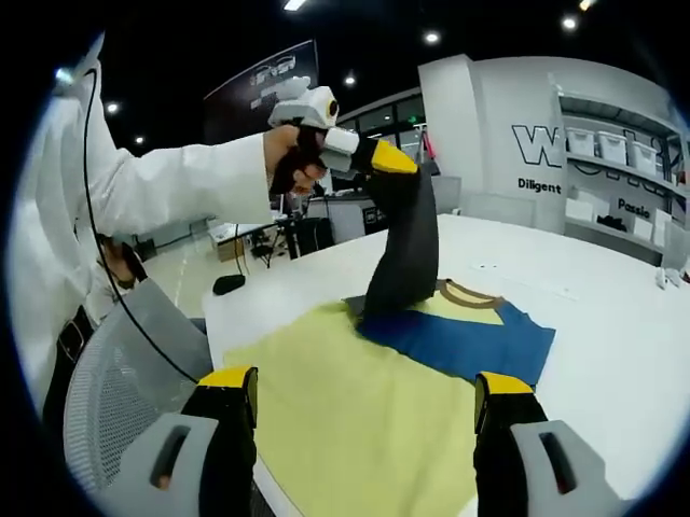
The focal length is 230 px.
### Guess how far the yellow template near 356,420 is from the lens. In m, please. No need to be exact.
approximately 0.20 metres

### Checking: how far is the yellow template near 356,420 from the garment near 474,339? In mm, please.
approximately 196 millimetres

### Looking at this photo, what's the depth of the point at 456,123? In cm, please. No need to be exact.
approximately 202 centimetres

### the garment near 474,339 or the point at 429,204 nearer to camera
the point at 429,204

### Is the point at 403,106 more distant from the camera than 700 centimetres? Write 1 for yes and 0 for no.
0

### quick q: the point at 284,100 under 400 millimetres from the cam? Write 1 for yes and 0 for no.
1

